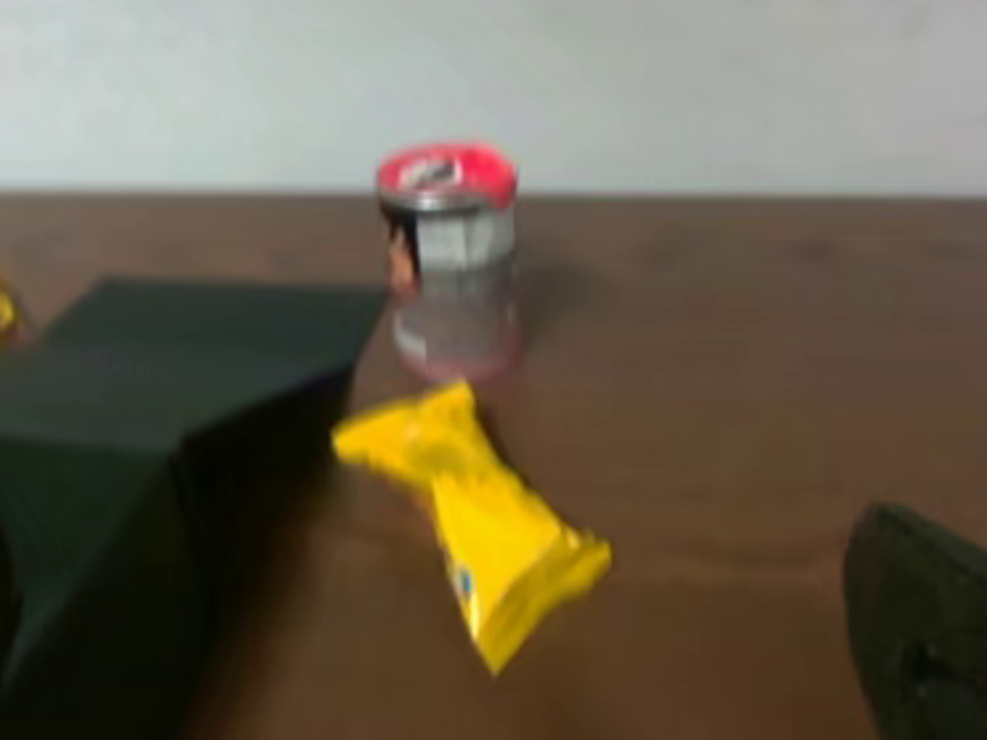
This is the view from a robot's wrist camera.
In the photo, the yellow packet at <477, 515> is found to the right of the gripper.
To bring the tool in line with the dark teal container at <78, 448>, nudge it left.
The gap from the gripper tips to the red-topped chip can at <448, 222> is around 31 cm.
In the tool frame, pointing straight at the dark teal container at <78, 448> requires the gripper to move down.
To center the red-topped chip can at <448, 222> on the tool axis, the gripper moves 1 cm right and 8 cm down.
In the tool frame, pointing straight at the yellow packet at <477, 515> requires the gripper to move down.
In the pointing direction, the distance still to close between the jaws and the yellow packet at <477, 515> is 17 cm.
